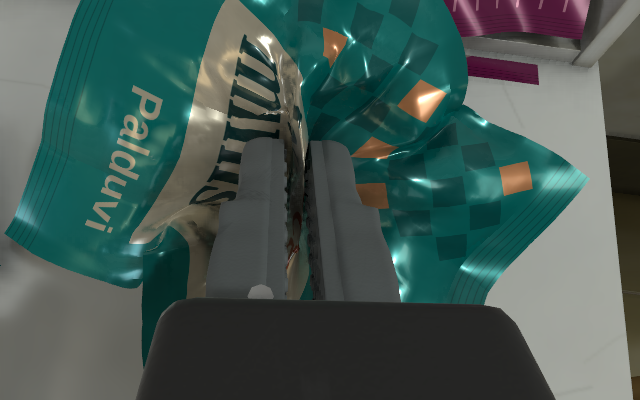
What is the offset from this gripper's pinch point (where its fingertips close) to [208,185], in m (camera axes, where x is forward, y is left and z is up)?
(0.008, 0.026, -0.005)

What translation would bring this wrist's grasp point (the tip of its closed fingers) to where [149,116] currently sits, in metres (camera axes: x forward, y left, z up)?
(-0.004, 0.041, 0.014)

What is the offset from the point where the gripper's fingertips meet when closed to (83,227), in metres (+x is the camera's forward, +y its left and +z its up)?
(0.008, 0.064, -0.018)

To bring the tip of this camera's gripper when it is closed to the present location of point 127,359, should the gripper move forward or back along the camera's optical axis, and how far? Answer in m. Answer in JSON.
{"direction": "forward", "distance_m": 0.112}

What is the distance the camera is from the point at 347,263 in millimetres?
111

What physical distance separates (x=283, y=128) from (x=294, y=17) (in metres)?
0.031

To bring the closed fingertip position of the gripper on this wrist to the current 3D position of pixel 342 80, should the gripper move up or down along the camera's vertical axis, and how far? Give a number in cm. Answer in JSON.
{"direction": "up", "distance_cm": 2.2}

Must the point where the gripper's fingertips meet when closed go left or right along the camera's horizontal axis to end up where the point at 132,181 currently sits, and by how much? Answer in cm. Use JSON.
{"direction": "left", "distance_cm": 4.7}

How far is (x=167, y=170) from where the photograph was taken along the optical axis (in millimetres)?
169

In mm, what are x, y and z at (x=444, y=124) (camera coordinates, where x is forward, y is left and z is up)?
(177, -37, 23)

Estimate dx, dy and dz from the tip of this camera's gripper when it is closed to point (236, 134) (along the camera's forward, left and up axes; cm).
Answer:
(0.1, 1.7, 0.9)

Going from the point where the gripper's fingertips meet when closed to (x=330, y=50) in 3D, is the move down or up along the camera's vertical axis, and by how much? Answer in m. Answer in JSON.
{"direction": "up", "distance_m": 0.030}

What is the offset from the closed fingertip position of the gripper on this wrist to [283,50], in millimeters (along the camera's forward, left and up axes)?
(-9, 3, 31)

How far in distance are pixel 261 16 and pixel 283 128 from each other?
0.031 m

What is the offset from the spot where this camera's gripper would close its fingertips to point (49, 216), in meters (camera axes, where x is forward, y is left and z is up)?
(0.010, 0.075, -0.015)

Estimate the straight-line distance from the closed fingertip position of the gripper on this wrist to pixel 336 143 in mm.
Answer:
14

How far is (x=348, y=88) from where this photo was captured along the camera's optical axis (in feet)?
0.522

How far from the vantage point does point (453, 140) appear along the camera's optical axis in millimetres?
176

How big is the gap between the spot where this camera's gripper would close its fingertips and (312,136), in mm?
10

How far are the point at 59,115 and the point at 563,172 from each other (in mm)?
152
